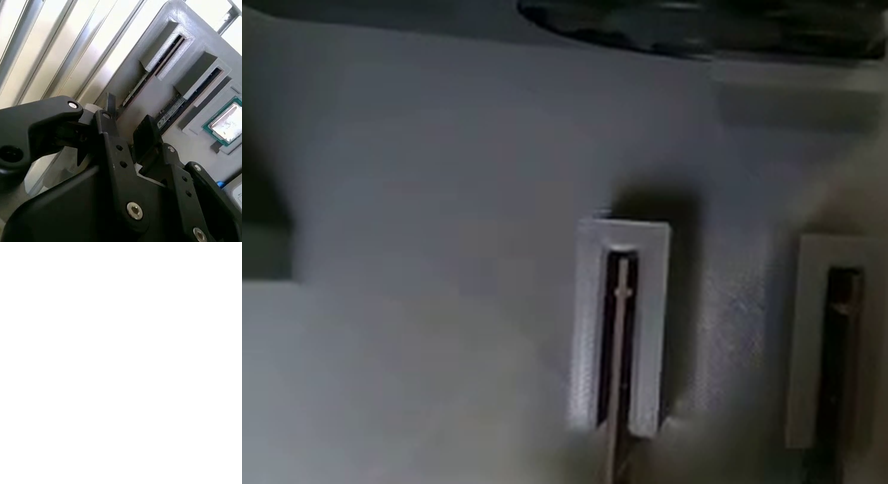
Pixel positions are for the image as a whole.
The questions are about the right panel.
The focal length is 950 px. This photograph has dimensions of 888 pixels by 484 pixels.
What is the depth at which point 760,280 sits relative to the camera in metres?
0.169

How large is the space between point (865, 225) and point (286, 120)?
0.354ft

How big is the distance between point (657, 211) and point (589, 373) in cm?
3.3

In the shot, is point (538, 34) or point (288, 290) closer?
point (538, 34)

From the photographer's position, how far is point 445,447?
0.589 feet

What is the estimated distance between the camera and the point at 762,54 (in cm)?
15.7

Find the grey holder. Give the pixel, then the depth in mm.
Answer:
[591,334], 160 mm

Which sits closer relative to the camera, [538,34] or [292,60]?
[538,34]

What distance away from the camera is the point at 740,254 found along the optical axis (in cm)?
17.0

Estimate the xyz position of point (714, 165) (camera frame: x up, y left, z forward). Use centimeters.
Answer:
(1.4, -2.7, 17.2)

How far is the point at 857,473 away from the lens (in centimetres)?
16.8

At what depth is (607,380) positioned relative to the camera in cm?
16.1

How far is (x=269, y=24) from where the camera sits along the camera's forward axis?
18.7cm

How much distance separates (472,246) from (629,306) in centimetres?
3.1

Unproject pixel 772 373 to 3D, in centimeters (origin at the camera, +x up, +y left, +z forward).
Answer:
(-2.4, -3.8, 16.9)

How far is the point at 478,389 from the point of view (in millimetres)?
178

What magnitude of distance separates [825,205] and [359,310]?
88 mm
